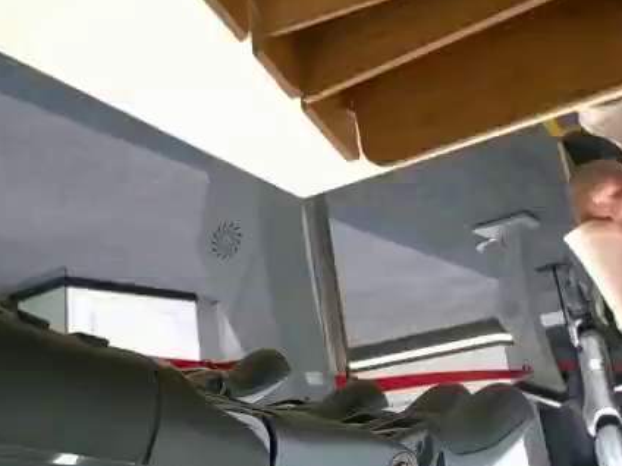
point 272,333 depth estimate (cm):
140.2
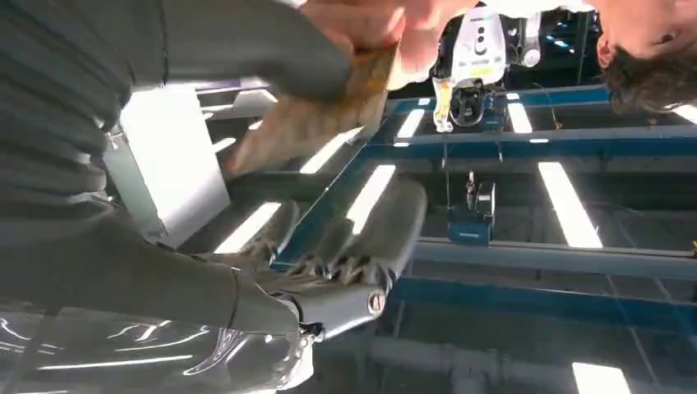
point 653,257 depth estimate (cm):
202.8
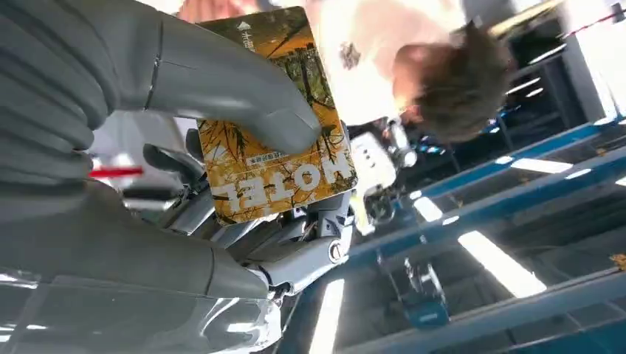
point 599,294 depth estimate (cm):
196.8
